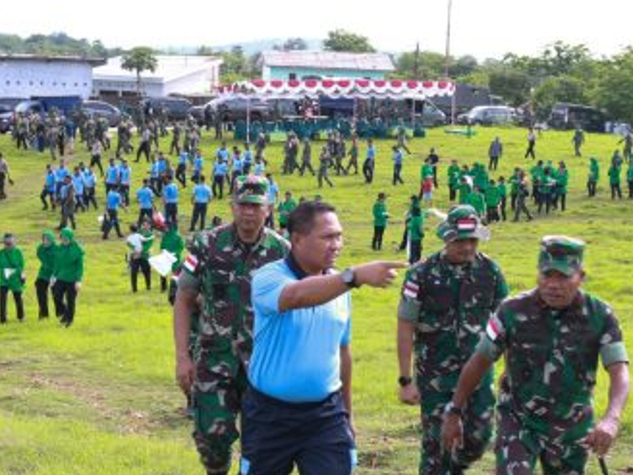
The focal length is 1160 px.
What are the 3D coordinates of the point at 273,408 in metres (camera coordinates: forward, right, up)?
(5.75, -0.21, -0.85)

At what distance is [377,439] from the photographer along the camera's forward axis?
10.8m

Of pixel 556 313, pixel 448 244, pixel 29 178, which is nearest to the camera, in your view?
pixel 556 313

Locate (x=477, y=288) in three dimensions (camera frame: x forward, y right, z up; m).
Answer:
(7.90, 1.11, -0.35)

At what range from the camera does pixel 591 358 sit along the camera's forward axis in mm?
6148

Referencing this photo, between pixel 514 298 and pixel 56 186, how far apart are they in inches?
1228

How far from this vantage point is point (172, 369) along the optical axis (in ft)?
49.1

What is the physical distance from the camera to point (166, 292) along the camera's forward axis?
22.9 meters

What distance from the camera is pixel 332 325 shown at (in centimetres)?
573

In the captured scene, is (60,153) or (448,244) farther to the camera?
(60,153)

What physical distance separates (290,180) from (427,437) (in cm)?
3457

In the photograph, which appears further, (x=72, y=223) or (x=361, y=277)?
(x=72, y=223)

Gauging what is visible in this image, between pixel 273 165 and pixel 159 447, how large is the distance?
36.7 meters

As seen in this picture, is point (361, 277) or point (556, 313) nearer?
point (361, 277)

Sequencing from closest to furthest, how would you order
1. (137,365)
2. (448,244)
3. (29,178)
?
1. (448,244)
2. (137,365)
3. (29,178)

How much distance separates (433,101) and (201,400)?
59.1 meters

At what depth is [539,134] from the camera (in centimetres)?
5916

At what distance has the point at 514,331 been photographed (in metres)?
6.18

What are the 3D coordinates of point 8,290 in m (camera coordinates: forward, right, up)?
(21.39, -5.60, -0.97)

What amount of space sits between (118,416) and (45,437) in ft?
8.90

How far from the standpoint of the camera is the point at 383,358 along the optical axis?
15849 millimetres

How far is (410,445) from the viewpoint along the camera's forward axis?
34.4ft

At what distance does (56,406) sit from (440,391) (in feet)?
20.8
